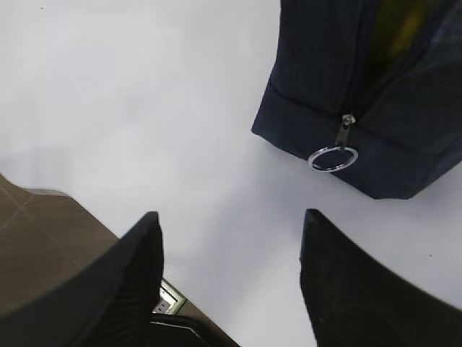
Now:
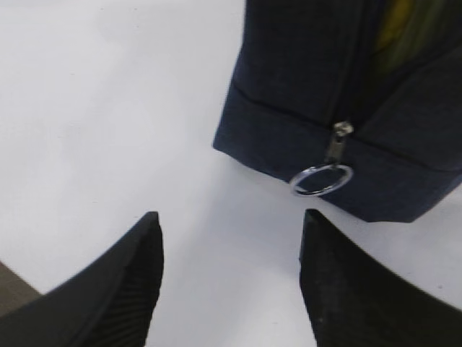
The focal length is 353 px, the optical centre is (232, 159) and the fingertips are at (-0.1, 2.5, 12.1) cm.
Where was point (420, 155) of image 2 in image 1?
[405, 141]
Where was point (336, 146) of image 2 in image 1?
[343, 132]
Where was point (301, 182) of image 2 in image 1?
[316, 159]
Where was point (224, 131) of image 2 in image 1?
[261, 119]
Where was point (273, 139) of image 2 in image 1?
[297, 126]
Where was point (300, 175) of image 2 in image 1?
[316, 154]
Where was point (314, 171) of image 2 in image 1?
[326, 151]
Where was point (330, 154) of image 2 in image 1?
[339, 138]
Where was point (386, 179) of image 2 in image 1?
[382, 160]
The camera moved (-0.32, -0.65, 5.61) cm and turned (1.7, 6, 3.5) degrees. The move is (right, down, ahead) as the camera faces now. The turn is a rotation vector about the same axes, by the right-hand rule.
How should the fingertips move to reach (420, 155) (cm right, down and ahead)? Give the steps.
Same point in image 1: (405, 141)
Lens distortion: small
Without the rotation = (405, 141) rotated by (-1.7, -6, -3.5) degrees = (360, 143)
Disparity in x = 360 − 420 = -60 px
Pixels from centre = 360 − 232 = 128 px
Depth = (focal length × move right − pixels from centre × move ahead) ÷ disparity = (353 × (-0.32) − 128 × 5.61) ÷ (-60) = (-112.96 − 718.08) ÷ (-60) = -831.04 ÷ (-60) = 13.9 cm
Right of the camera = (x − centre x) × depth ÷ focal length = (420 − 232) × 13.9 ÷ 353 = 7.4 cm
Down from the camera = (y − centre y) × depth ÷ focal length = (155 − 159) × 13.9 ÷ 353 = -0.2 cm
Offset = (right, down, depth) − fingertips = (7.4, -0.2, 13.9) − (-0.1, 2.5, 12.1) = (7.5, -2.7, 1.8) cm
Between the fingers? no
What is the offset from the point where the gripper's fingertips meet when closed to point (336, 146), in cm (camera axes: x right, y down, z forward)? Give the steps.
Same point in image 1: (343, 132)
Lens distortion: small
Without the rotation = (343, 132) rotated by (-1.7, -6, -3.5) degrees = (302, 138)
Disparity in x = 302 − 336 = -34 px
Pixels from centre = 302 − 232 = 70 px
Depth = (focal length × move right − pixels from centre × move ahead) ÷ disparity = (353 × (-0.32) − 70 × 5.61) ÷ (-34) = (-112.96 − 392.7) ÷ (-34) = -505.66 ÷ (-34) = 14.9 cm
Right of the camera = (x − centre x) × depth ÷ focal length = (336 − 232) × 14.9 ÷ 353 = 4.4 cm
Down from the camera = (y − centre y) × depth ÷ focal length = (146 − 159) × 14.9 ÷ 353 = -0.5 cm
Offset = (right, down, depth) − fingertips = (4.4, -0.5, 14.9) − (-0.1, 2.5, 12.1) = (4.5, -3.0, 2.8) cm
Between the fingers? no
